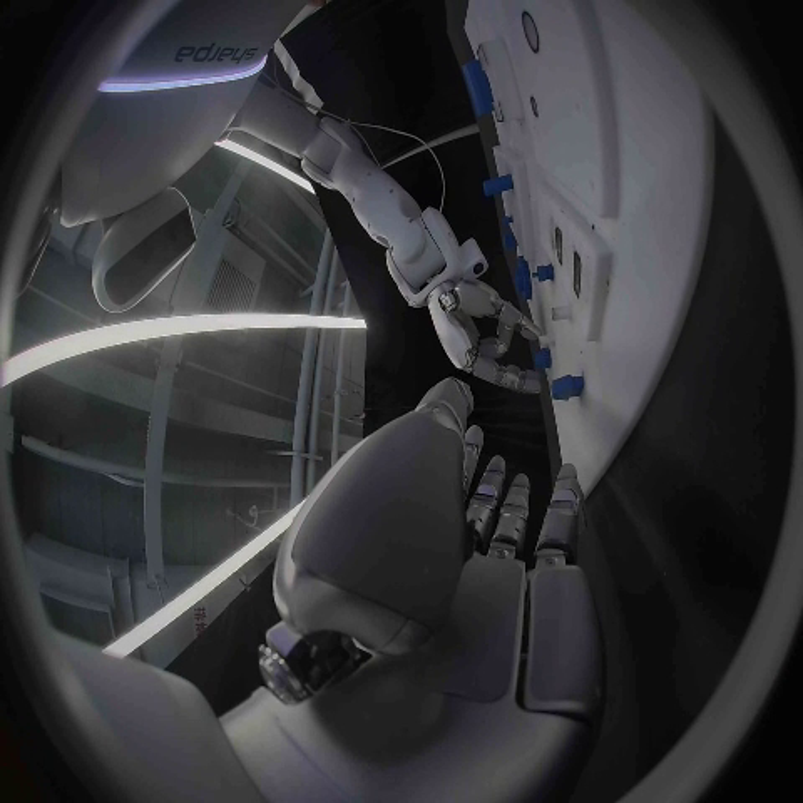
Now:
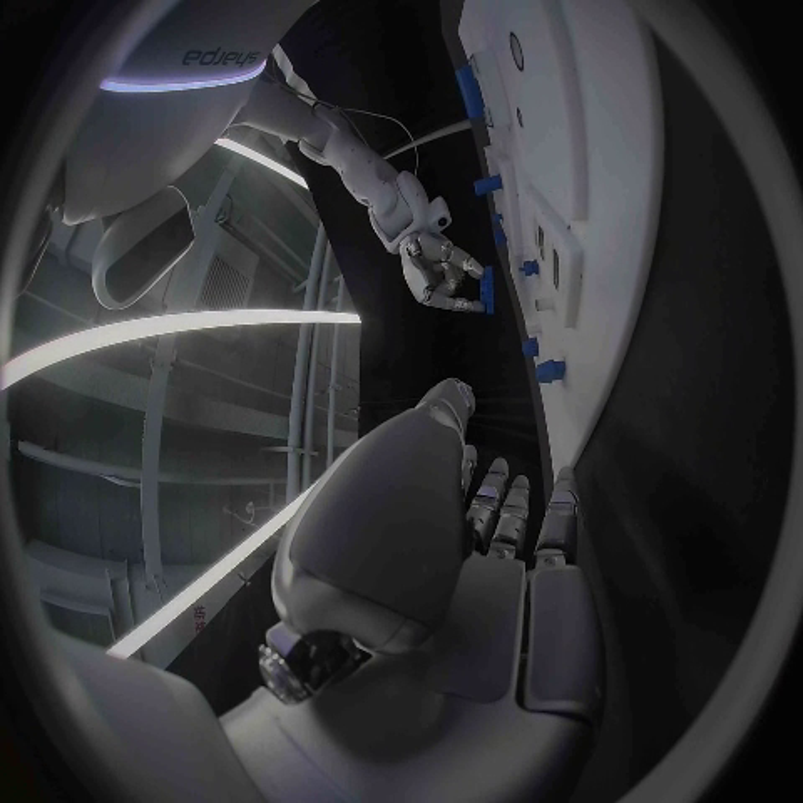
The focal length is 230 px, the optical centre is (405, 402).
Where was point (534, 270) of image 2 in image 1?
[549, 275]
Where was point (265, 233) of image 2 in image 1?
[272, 237]
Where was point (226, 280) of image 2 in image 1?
[233, 283]
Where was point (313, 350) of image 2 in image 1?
[319, 355]
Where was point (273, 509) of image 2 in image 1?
[276, 513]
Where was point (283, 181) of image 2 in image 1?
[290, 186]
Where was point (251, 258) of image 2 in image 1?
[258, 262]
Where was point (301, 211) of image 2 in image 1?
[309, 216]
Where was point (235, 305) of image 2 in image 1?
[241, 308]
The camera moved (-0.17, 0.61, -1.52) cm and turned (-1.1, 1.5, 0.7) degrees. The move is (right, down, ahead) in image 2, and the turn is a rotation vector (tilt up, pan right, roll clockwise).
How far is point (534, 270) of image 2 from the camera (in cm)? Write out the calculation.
Same point in image 1: (549, 275)
Lens distortion: too large to triangulate
Estimated depth ≈ 17.1 cm
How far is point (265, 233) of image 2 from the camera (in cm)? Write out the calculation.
Same point in image 1: (272, 237)
Lens distortion: too large to triangulate
Estimated depth ≈ 216.9 cm
